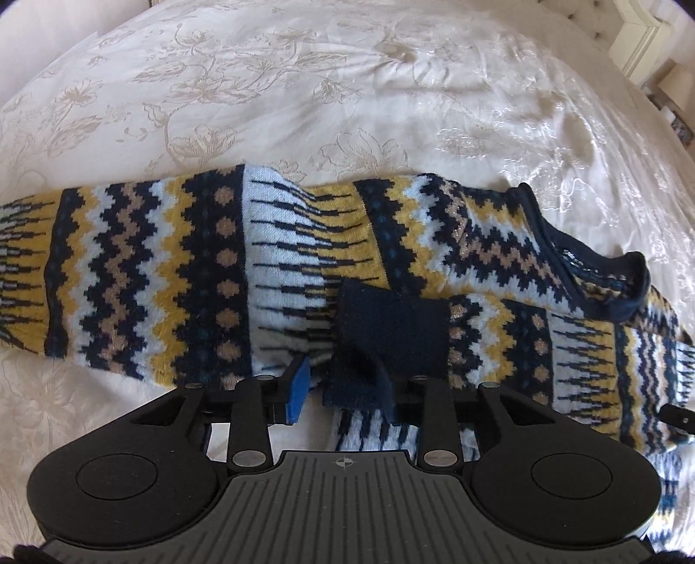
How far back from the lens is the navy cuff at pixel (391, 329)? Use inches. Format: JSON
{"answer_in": 6.5}
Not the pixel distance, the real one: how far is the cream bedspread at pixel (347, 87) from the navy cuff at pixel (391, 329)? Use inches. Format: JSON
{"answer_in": 9.0}
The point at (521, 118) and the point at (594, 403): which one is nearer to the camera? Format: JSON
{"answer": "point at (594, 403)"}
